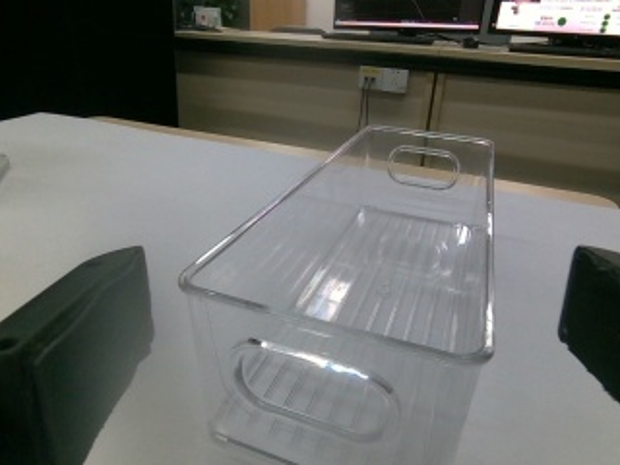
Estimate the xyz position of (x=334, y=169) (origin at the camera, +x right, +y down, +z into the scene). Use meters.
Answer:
(0.016, -0.041, 0.274)

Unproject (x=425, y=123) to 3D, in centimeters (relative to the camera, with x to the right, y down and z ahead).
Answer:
(41.6, -39.5, 150.9)

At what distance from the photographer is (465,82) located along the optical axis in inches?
55.40

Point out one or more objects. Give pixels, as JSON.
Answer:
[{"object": "clear bin", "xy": [363, 281]}]

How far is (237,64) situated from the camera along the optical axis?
1633 mm

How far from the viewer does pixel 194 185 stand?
409 millimetres

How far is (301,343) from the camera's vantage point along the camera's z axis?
131 millimetres

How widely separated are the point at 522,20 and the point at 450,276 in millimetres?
1643

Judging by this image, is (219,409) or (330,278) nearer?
(219,409)

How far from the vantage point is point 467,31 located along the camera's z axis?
1624mm

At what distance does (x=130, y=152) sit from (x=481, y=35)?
1567 mm

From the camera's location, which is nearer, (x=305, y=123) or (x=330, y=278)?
(x=330, y=278)

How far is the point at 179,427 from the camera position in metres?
0.177

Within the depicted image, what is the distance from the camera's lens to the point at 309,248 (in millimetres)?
259

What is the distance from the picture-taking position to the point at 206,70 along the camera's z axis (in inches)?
66.42

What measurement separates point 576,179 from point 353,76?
84.6 centimetres

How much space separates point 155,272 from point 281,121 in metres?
1.472

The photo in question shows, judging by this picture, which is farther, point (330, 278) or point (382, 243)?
point (382, 243)
